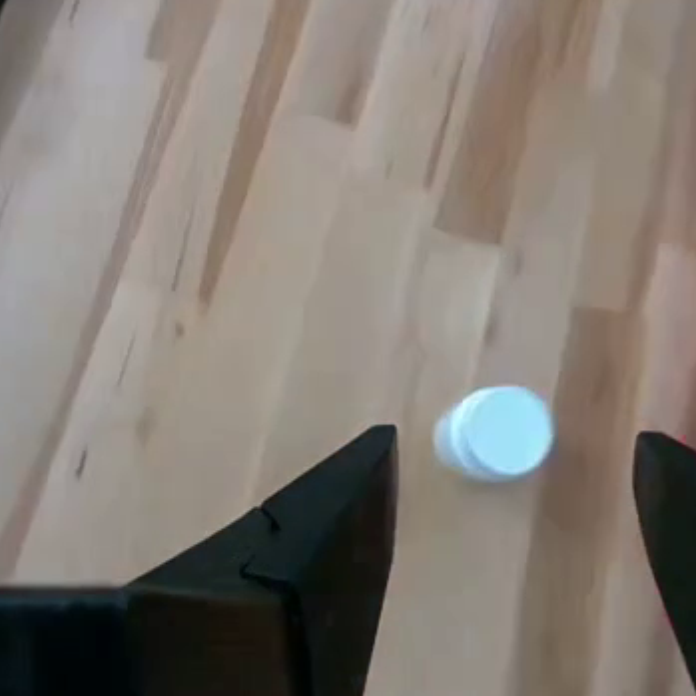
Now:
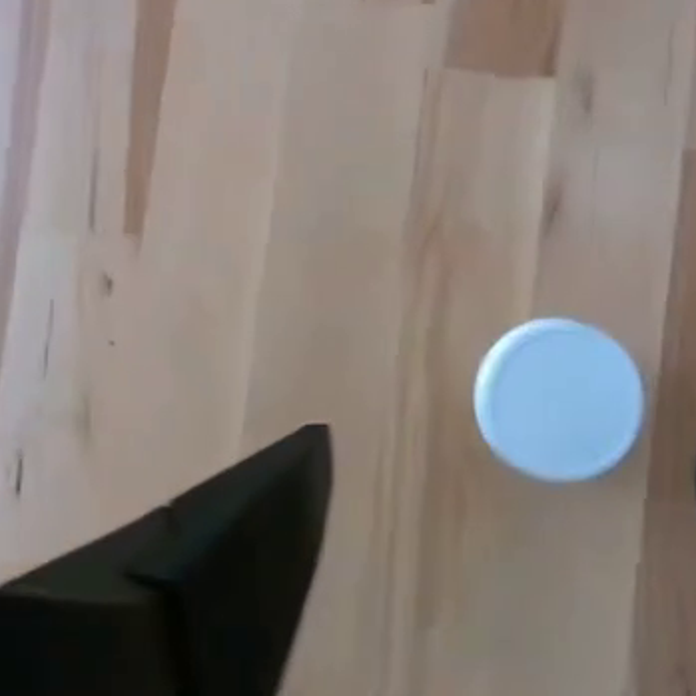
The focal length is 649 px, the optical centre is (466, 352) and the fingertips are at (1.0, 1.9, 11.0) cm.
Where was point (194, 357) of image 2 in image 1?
[237, 391]
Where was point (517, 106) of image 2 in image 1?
[476, 260]
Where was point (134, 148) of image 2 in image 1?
[215, 241]
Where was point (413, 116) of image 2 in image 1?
[410, 255]
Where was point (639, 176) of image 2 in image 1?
[545, 316]
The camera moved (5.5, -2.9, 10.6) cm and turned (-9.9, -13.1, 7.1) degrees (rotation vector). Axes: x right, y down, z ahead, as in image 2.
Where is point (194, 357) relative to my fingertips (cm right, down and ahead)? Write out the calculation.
Same point in image 1: (237, 391)
Lens distortion: small
Without the rotation = (237, 391) rotated by (9.9, 13.1, -7.1) degrees = (393, 297)
Disparity in x = 393 - 194 = 199 px
Pixels from centre = 393 - 466 = -73 px
Depth = (focal length × move right - pixels from centre × move ahead) / disparity = (649 × 5.5 - (-73) × 10.6) / 199 = (3569.5 - (-773.8)) / 199 = 4343.3 / 199 = 21.8 cm
Right of the camera = (x - centre x) × depth / focal length = (194 - 466) × 21.8 / 649 = -9.1 cm
Down from the camera = (y - centre y) × depth / focal length = (357 - 352) × 21.8 / 649 = 0.2 cm
Offset = (right, down, depth) - fingertips = (-9.1, 0.2, 21.8) - (1.0, 1.9, 11.0) = (-10.1, -1.7, 10.8) cm
Would the fingertips close on that exact spot? no
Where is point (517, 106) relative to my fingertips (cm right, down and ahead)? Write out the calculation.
Same point in image 1: (476, 260)
Lens distortion: small
Without the rotation = (476, 260) rotated by (9.9, 13.1, -7.1) degrees = (611, 127)
Disparity in x = 611 - 517 = 94 px
Pixels from centre = 611 - 466 = 145 px
Depth = (focal length × move right - pixels from centre × move ahead) / disparity = (649 × 5.5 - 145 × 10.6) / 94 = (3569.5 - 1537) / 94 = 2032.5 / 94 = 21.6 cm
Right of the camera = (x - centre x) × depth / focal length = (517 - 466) × 21.6 / 649 = 1.7 cm
Down from the camera = (y - centre y) × depth / focal length = (106 - 352) × 21.6 / 649 = -8.2 cm
Offset = (right, down, depth) - fingertips = (1.7, -8.2, 21.6) - (1.0, 1.9, 11.0) = (0.7, -10.1, 10.6) cm
Would the fingertips close on that exact spot? no
